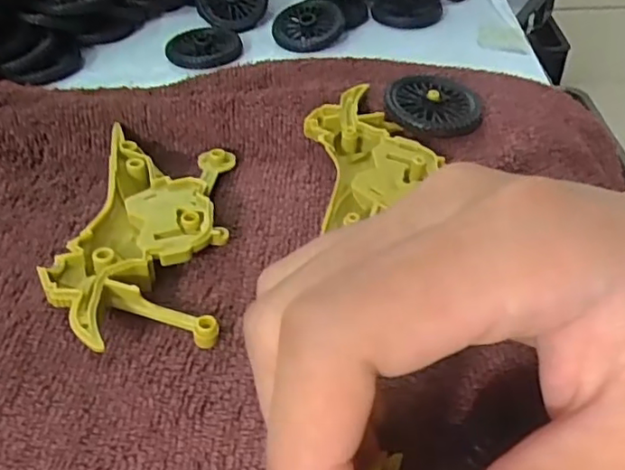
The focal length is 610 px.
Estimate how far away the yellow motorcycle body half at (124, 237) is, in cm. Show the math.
Endpoints: (115, 124), (210, 347)
True span ≈ 8.0 cm
Span in pixels = sqrt((210 - 115)^2 + (347 - 124)^2) = 242 px
Depth = focal length * true span / span in pixels = 610 * 8.0 / 242 = 20.2 cm
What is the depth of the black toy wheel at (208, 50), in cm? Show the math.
Endpoints: (165, 54), (243, 44)
True span ≈ 4.1 cm
Span in pixels = sqrt((243 - 165)^2 + (54 - 44)^2) = 79 px
Depth = focal length * true span / span in pixels = 610 * 4.1 / 79 = 31.7 cm
